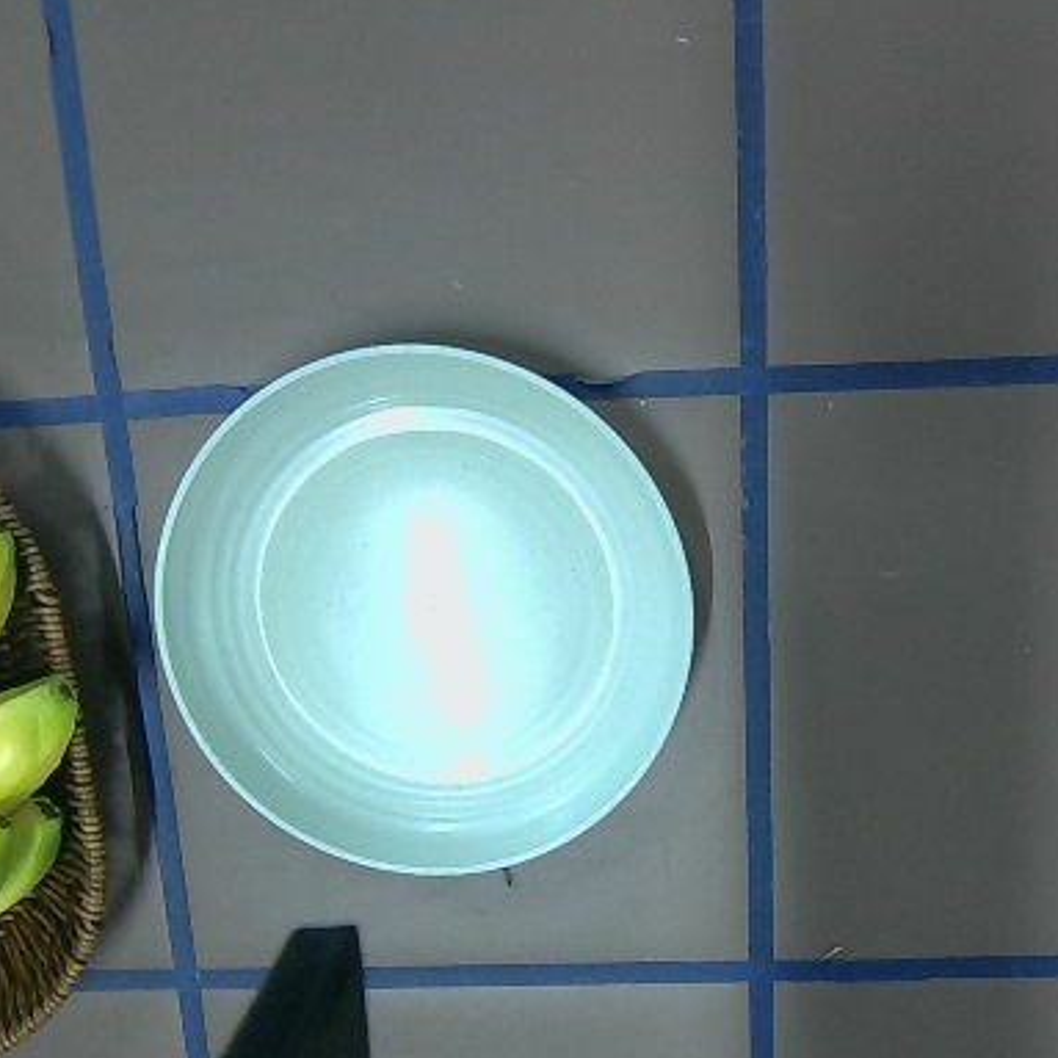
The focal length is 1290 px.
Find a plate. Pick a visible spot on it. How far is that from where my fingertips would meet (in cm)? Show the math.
Where the fingertips would meet: at (751, 947), depth ≈ 15.9 cm
Plate: at (426, 609), depth ≈ 48.5 cm
Forward = object depth − fingertip depth = 48.5 − 15.9 = 32.6 cm
Right of the fingertips ≈ -9.8 cm
Down from the fingertips ≈ -4.8 cm
Total distance = √(forward² + right² + down²) = √(32.6² + (-9.8)² + (-4.8)²) = 34.4 cm
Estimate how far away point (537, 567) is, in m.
0.479
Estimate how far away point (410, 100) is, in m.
0.446
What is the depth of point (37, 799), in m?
0.473
